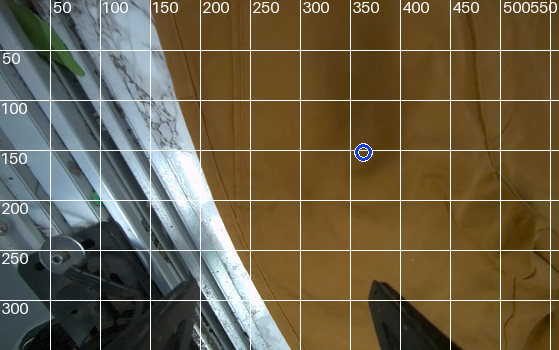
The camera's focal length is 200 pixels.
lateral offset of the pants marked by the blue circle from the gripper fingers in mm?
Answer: 66 millimetres right.
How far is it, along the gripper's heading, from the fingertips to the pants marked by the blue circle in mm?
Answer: 88 millimetres.
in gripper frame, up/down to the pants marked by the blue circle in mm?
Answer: 34 millimetres up.
